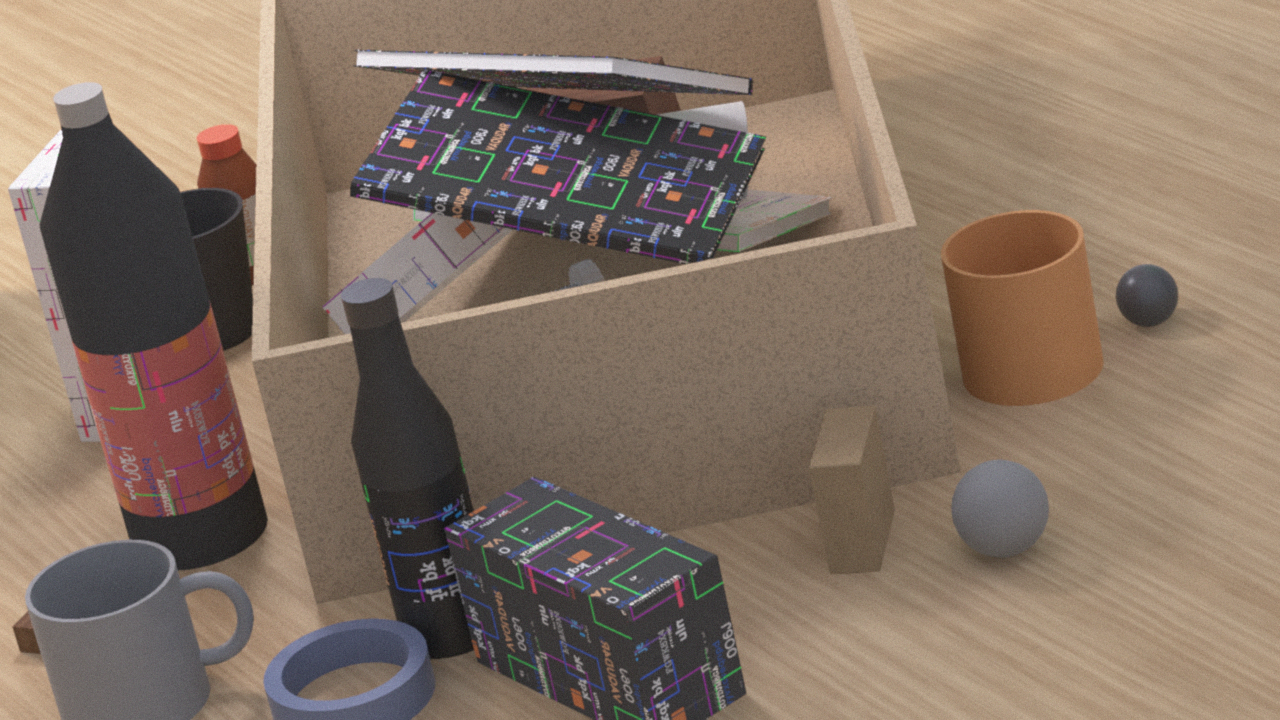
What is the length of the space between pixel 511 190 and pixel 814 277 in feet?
0.876

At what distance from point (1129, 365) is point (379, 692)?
539 mm

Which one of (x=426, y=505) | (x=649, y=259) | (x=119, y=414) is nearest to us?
(x=426, y=505)

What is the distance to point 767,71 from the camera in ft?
9.929

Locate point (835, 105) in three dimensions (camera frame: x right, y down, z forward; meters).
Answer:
(0.142, -0.185, 3.011)

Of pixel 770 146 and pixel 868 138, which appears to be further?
pixel 770 146

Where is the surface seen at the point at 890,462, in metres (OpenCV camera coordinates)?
(0.152, 0.062, 2.507)

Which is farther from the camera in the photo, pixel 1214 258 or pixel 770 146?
pixel 770 146

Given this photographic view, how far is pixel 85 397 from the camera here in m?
2.753

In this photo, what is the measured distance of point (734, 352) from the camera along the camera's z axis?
246.5 centimetres

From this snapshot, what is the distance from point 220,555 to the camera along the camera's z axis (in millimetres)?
2590

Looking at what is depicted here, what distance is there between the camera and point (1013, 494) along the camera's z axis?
238.4cm

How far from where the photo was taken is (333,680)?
243.9 centimetres

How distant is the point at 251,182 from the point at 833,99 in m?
0.434

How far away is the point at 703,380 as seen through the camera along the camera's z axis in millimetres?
2472

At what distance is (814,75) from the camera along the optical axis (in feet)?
9.943
